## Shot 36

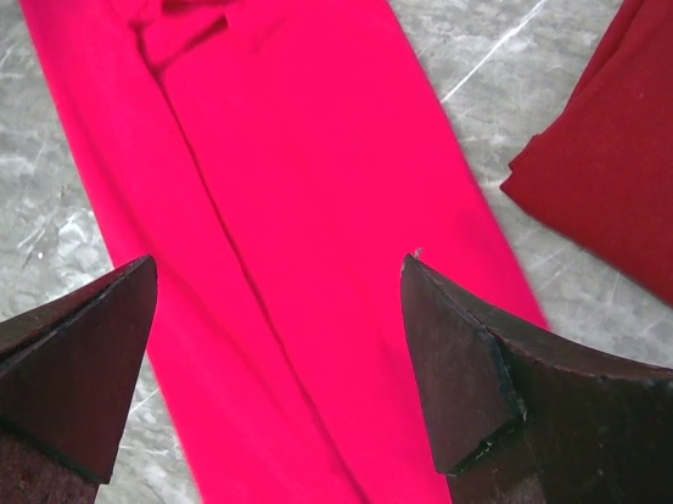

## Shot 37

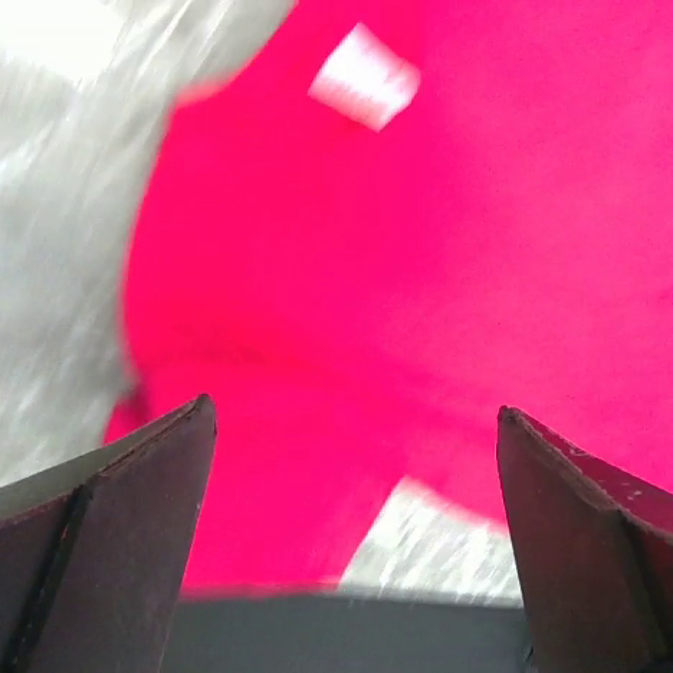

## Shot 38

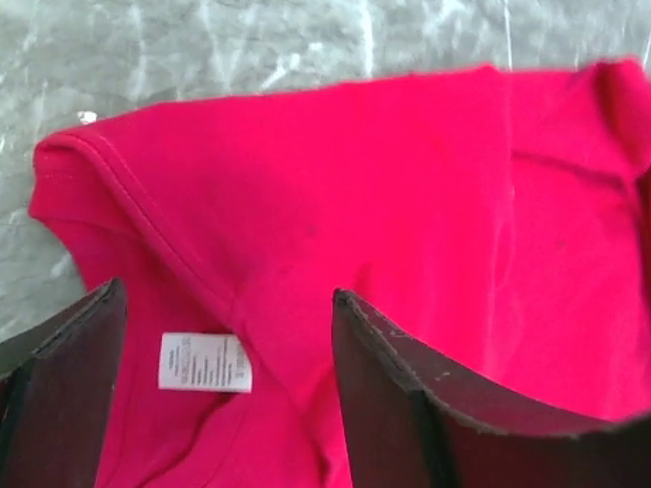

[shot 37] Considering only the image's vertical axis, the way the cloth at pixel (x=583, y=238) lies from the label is down.
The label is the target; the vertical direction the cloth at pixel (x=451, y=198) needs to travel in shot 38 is down.
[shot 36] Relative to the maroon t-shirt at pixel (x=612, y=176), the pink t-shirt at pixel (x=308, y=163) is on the left in the image.
